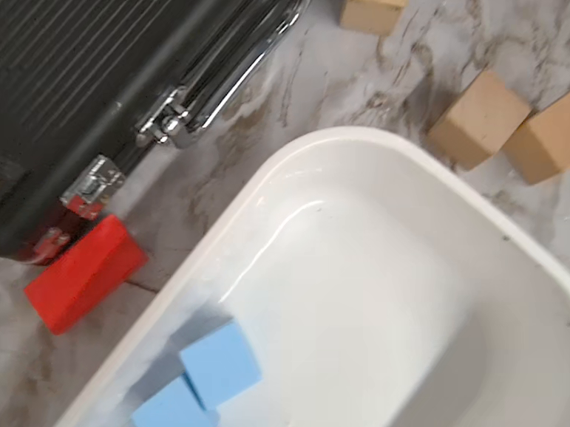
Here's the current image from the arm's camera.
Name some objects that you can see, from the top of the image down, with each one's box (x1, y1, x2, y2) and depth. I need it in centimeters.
1. wooden block: [427, 71, 531, 169], 24.2 cm
2. red block: [24, 216, 147, 335], 25.4 cm
3. blue block: [180, 321, 262, 410], 23.2 cm

